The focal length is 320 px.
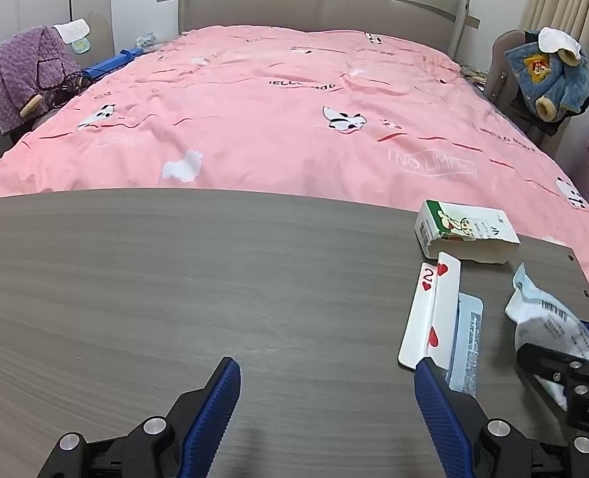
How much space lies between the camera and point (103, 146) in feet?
1.60

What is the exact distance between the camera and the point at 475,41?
1662 millimetres

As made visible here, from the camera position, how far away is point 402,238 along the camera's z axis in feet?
0.76

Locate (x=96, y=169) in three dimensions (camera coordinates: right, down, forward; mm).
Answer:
(-329, -128, 442)

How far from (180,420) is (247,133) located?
17.90 inches

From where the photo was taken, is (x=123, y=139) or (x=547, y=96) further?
(x=547, y=96)

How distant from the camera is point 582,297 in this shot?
197mm

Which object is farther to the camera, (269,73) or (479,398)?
(269,73)

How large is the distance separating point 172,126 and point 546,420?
0.62 metres

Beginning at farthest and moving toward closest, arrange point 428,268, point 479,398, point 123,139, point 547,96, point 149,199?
point 547,96 > point 123,139 > point 149,199 > point 428,268 > point 479,398

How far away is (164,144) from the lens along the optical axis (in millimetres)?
470

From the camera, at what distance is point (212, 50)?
113.3 cm

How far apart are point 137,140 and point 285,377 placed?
0.51 meters

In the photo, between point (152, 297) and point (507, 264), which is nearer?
point (152, 297)

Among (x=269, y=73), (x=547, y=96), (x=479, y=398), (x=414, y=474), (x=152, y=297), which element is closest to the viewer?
(x=414, y=474)

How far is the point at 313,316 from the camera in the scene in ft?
0.59

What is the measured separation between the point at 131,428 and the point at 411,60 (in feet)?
5.23

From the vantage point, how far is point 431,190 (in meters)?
0.40

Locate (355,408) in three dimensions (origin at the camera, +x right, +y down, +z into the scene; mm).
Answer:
(30, 86, 142)

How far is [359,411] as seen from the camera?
5.52 inches

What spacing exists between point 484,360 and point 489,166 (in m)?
0.39

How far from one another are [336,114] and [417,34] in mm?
1754

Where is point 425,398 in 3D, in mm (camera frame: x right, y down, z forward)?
(46, 55, 94)
